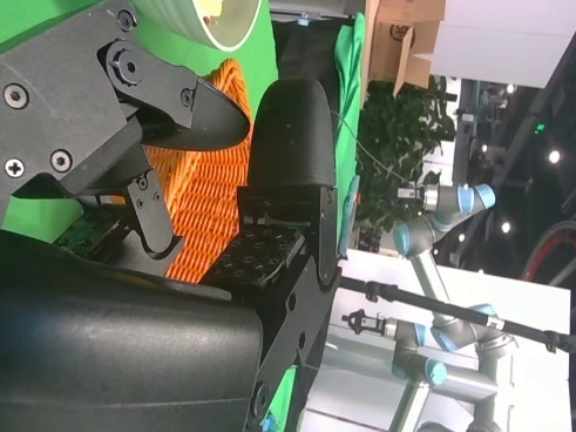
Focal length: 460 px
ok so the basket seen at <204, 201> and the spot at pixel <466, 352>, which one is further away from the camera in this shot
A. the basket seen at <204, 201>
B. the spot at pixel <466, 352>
B. the spot at pixel <466, 352>
